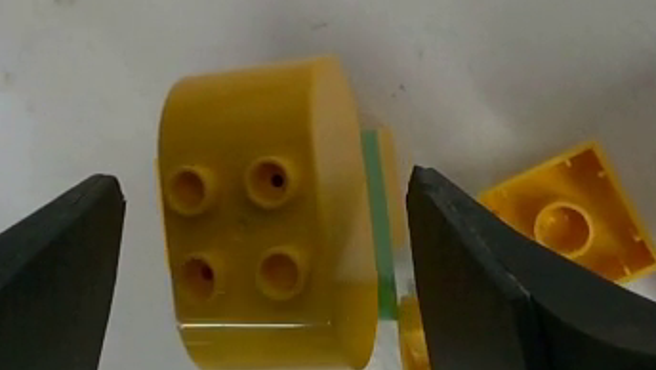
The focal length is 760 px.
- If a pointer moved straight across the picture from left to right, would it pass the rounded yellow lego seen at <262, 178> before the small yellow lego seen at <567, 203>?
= yes
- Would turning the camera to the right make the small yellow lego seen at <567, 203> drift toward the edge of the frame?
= no
